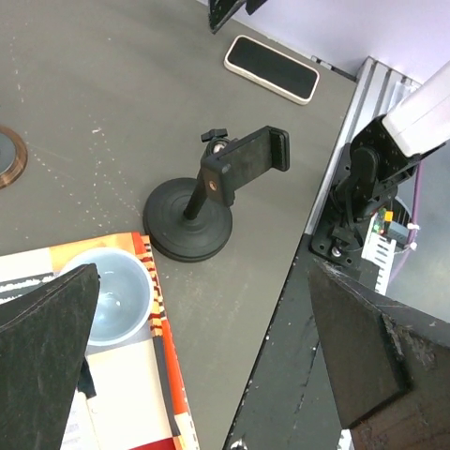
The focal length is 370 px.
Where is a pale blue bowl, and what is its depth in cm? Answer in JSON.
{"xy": [125, 302], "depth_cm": 37.7}
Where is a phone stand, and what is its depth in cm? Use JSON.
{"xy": [187, 227], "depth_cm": 44.5}
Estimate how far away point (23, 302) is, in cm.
10.0
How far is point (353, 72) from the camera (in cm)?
68.7
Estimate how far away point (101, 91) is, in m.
0.517
